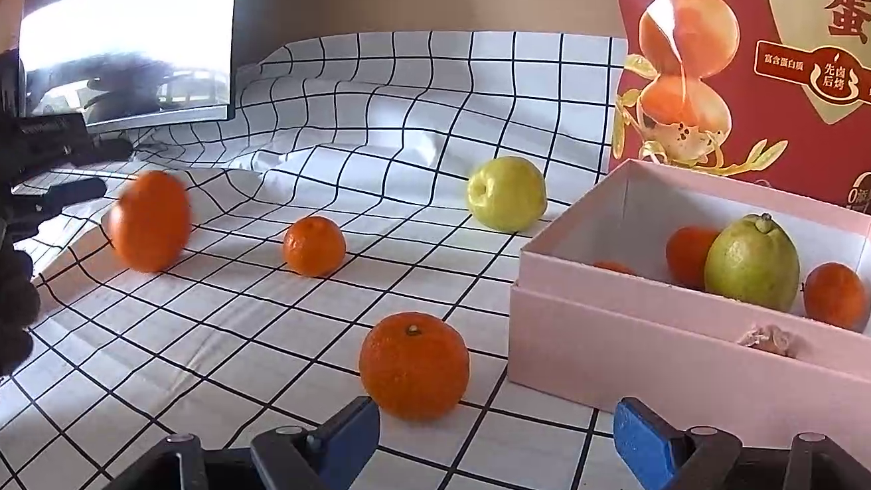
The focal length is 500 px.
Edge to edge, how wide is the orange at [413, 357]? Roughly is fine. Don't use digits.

Five centimetres.

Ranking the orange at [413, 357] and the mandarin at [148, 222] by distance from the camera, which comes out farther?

The mandarin.

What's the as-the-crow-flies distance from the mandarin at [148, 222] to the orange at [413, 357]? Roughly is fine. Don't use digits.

Twenty-six centimetres.

